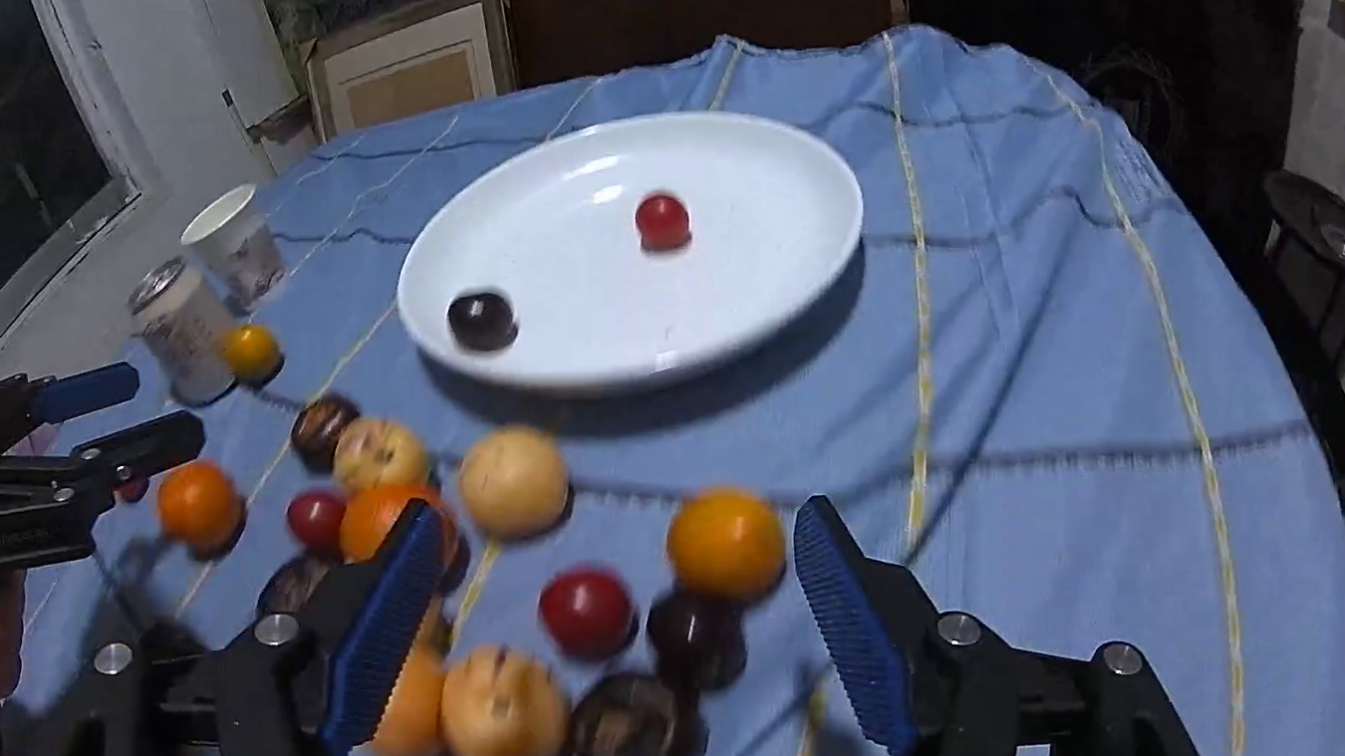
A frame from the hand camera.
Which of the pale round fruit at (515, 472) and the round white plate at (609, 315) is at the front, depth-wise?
the pale round fruit
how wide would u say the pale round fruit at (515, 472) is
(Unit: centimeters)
4.1 cm
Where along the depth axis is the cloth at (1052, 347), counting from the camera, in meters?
0.223 m
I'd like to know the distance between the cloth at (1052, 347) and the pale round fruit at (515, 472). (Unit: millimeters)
233 mm
